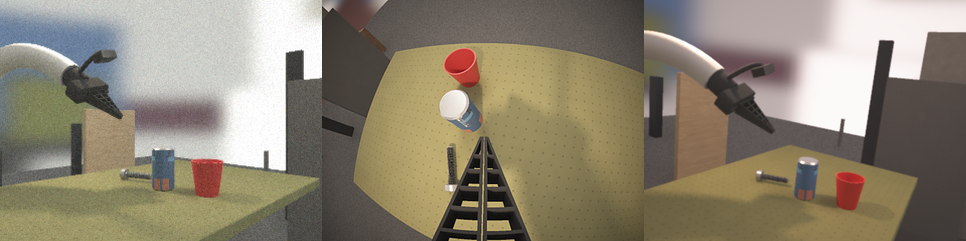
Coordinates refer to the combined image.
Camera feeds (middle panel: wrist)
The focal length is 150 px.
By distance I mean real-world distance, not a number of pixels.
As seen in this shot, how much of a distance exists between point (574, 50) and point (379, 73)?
1.797 metres

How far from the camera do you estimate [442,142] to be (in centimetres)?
40.1

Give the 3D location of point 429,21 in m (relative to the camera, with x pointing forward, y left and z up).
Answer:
(1.748, 0.775, 1.451)

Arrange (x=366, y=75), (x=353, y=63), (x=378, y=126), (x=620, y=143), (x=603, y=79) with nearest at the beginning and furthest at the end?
(x=620, y=143) < (x=603, y=79) < (x=378, y=126) < (x=353, y=63) < (x=366, y=75)

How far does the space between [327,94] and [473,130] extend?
112.5 centimetres

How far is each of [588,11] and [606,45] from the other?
668mm

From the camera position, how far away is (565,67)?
0.379 m

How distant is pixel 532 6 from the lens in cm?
139.3

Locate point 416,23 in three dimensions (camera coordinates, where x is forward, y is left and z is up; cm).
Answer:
(184.1, 105.2, 153.6)

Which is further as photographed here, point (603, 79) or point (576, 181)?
point (603, 79)

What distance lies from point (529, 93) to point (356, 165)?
73.8 centimetres

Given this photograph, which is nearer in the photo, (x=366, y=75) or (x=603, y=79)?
(x=603, y=79)

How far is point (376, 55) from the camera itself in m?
0.983

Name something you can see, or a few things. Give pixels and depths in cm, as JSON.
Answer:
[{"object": "can", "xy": [460, 111], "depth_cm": 27.6}, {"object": "cup", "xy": [461, 64], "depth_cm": 41.5}, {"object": "bolt", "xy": [450, 171], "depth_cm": 34.4}]

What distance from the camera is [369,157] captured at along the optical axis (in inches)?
17.97

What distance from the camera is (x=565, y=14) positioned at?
4.139 ft

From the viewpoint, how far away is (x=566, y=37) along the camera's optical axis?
116.7cm

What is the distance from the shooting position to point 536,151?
33.8cm
